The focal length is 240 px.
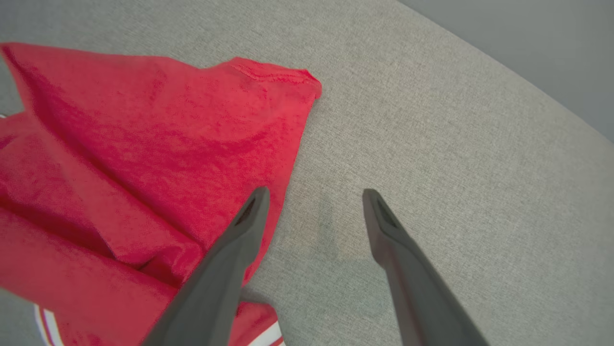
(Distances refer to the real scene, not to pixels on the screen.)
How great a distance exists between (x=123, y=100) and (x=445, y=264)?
0.895 ft

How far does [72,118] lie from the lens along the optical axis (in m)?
0.151

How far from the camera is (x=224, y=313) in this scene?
0.062m

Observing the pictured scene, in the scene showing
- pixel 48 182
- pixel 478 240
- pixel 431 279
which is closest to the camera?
pixel 431 279

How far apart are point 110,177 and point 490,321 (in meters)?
0.322

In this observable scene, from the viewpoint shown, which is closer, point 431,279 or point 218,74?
point 431,279

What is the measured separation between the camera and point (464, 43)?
23.7cm

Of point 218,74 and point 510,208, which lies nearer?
point 218,74

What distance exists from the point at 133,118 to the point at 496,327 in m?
0.331

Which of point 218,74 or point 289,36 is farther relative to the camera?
point 289,36

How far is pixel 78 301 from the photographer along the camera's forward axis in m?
0.133

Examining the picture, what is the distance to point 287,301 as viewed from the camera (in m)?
0.181

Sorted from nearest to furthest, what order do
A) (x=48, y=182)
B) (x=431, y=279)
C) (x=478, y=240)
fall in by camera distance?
(x=431, y=279), (x=48, y=182), (x=478, y=240)

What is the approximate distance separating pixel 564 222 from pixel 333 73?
0.260 meters

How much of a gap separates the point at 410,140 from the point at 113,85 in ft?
0.751

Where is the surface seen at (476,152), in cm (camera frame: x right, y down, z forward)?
(15.3, -1.8, 21.0)

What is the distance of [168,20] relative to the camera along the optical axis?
0.645ft

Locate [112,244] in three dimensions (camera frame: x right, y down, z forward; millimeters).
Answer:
(-127, 47, 150)

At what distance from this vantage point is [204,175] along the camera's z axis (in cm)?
17.2

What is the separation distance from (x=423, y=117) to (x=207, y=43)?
198mm

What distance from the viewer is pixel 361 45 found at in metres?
0.215

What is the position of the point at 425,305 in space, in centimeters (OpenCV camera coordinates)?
(3.0, 3.4, 5.9)

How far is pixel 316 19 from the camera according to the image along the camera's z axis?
0.704ft
